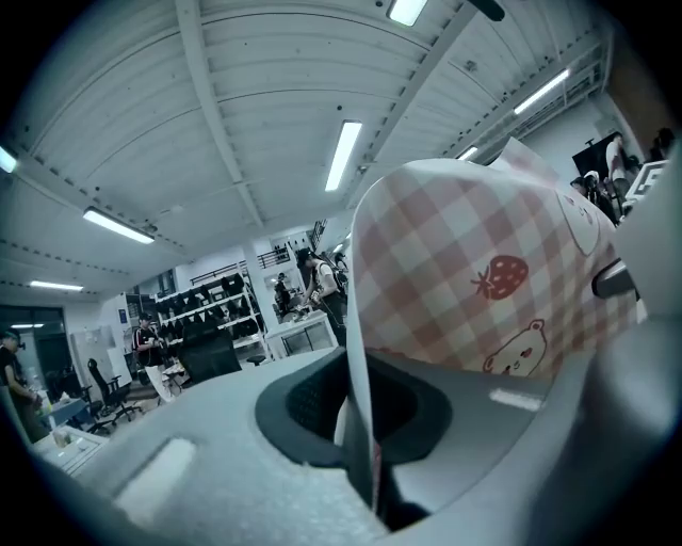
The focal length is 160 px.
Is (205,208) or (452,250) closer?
(452,250)

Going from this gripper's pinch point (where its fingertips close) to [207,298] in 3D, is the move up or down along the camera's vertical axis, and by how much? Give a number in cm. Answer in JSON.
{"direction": "down", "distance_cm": 38.5}

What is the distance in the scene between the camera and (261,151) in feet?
4.651

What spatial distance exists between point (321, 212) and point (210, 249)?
225.6 cm

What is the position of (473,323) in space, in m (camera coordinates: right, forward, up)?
(0.120, 0.119, -0.049)

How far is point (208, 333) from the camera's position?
1.012 m

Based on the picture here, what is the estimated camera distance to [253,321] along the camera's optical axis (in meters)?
2.247

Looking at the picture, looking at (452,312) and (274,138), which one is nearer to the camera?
(452,312)

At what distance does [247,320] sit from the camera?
7.325 ft

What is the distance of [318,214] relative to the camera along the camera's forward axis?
313.3cm

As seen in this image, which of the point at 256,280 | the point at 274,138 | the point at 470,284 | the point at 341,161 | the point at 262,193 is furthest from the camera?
the point at 256,280

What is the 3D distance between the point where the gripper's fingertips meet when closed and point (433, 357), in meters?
0.080

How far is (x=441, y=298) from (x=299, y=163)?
2324 mm

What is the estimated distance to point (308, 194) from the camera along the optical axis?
2630 mm

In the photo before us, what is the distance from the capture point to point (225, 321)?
85.18 inches

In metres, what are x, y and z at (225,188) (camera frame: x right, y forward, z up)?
(-1.405, 1.562, 0.990)

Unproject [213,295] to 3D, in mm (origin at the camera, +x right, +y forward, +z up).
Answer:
(-2035, 2137, -406)

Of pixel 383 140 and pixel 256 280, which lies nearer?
pixel 383 140

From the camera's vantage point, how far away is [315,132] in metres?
1.449

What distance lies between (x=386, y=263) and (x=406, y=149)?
2.890m

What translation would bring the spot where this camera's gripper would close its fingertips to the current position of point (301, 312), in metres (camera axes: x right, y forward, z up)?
(-0.521, 1.823, -0.479)

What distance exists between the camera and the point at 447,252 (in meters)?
0.127

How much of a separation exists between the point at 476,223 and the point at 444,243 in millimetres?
40

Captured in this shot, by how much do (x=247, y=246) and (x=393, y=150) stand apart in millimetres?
2949

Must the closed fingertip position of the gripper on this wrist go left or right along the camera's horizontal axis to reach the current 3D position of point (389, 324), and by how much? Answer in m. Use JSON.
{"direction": "right", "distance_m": 0.032}

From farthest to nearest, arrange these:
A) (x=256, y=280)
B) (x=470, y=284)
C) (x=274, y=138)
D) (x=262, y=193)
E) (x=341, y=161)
(x=256, y=280)
(x=262, y=193)
(x=341, y=161)
(x=274, y=138)
(x=470, y=284)

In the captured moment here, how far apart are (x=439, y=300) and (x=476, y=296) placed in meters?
0.037
